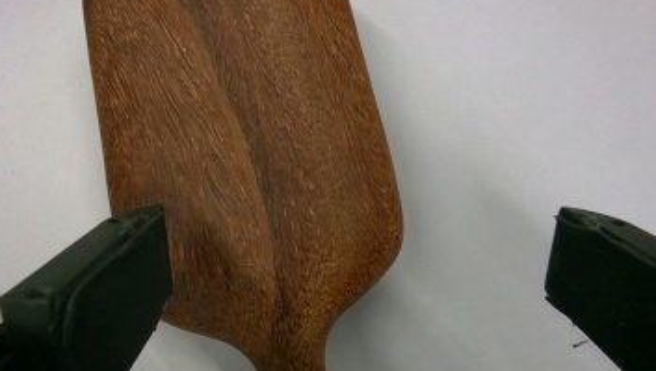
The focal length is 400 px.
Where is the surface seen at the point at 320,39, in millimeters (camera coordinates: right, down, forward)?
(-2, -42, 118)

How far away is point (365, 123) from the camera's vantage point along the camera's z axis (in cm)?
11.7

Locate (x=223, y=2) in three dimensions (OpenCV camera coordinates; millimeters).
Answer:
(-30, -52, 115)

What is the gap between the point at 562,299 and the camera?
8.9 cm

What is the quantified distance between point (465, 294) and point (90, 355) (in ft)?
0.384

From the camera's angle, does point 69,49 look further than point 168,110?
Yes

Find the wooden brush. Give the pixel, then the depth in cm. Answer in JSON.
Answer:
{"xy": [253, 158], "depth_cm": 10.8}

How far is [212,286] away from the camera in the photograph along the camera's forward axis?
10.2 cm

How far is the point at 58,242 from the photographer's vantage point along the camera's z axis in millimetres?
144

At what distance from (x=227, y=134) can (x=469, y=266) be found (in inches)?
3.72

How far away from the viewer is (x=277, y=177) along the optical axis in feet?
0.352

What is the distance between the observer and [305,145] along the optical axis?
4.34 inches

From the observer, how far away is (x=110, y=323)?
0.065 metres

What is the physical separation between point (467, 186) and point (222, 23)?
102 millimetres

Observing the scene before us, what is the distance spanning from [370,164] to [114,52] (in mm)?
80

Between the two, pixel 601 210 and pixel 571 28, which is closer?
pixel 601 210

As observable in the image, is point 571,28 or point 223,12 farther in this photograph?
point 571,28

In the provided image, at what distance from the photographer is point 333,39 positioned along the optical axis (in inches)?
4.71
